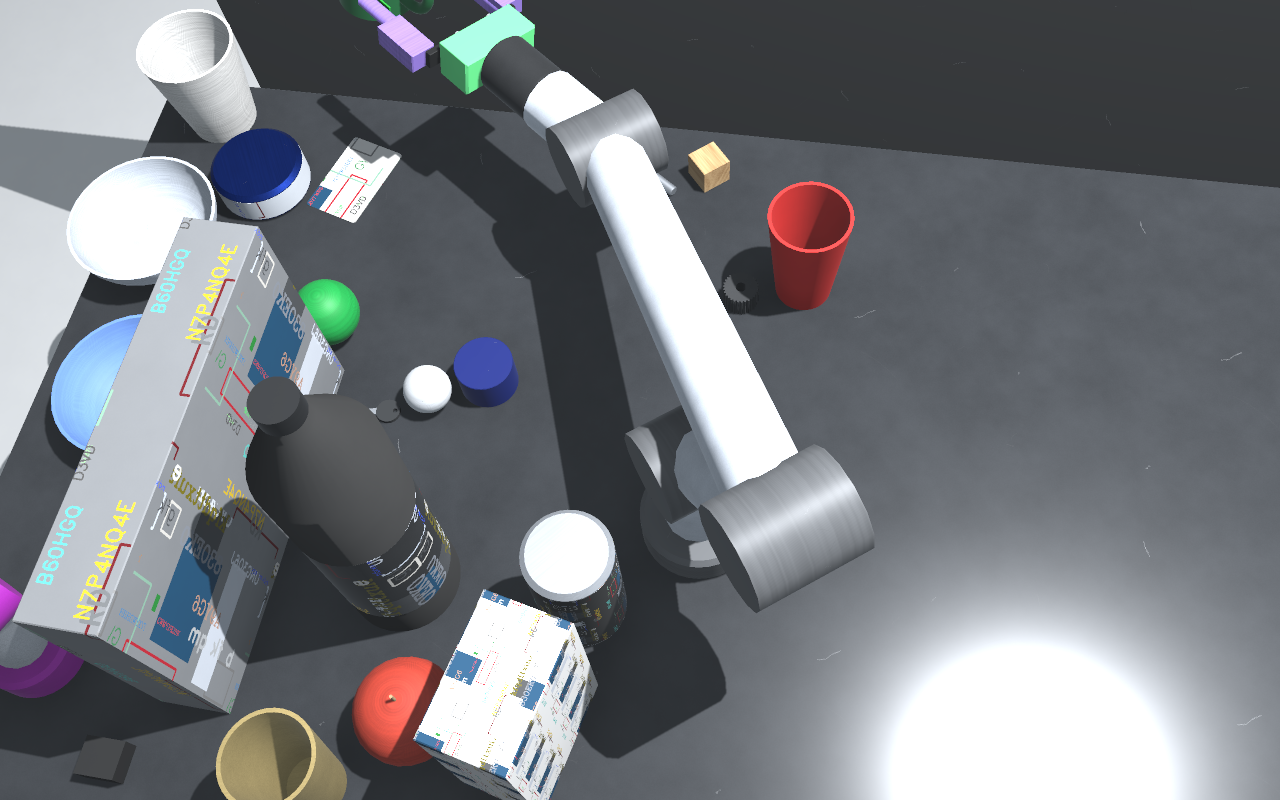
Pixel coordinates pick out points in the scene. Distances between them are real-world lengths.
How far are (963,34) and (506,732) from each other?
0.786m

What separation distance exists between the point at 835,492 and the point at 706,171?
0.488 m

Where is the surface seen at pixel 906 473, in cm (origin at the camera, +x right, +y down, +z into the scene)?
(21.3, 5.9, 95.5)

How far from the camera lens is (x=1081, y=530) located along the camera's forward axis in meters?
0.925

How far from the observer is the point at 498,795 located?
840 mm

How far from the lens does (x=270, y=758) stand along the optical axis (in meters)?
0.842

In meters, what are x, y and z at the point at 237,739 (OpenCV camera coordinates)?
(-0.268, 0.226, 0.796)

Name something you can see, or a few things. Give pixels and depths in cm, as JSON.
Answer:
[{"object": "bowl", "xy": [136, 217], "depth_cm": 110.9}, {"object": "key", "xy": [387, 411], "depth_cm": 100.5}]

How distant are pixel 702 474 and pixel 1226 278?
21.95 inches

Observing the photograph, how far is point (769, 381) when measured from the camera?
999mm

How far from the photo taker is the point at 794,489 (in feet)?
2.152

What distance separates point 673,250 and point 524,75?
0.238 metres

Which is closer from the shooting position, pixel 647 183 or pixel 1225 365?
pixel 647 183

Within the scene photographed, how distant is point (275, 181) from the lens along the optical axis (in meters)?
1.082

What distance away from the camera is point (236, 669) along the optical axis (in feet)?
2.955

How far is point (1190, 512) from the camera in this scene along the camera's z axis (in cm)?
92.6

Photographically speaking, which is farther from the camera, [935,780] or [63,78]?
[63,78]

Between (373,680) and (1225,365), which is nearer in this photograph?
(373,680)
